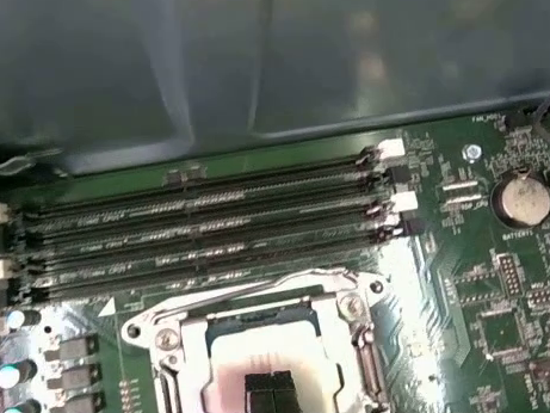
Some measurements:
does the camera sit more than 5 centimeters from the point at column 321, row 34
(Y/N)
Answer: Y
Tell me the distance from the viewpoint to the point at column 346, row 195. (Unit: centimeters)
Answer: About 18.9 centimeters
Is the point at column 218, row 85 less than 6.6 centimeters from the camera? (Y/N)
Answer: N
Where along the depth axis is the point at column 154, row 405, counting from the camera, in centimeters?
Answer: About 17.0 centimeters
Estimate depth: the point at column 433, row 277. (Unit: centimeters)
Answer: About 19.1 centimeters
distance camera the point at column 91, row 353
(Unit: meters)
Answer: About 0.169 meters
